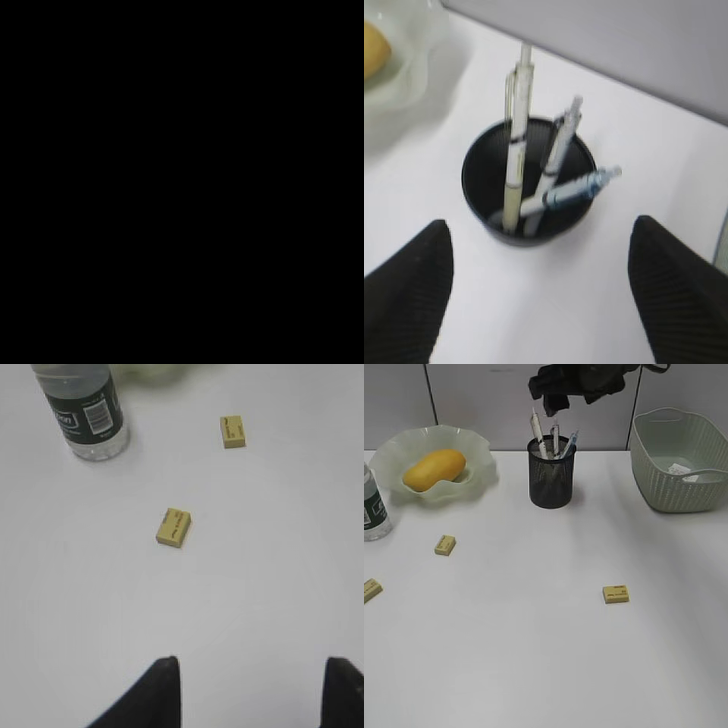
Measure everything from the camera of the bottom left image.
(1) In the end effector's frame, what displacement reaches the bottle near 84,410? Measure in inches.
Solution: 5.4 inches left; 2.4 inches up; 12.1 inches forward
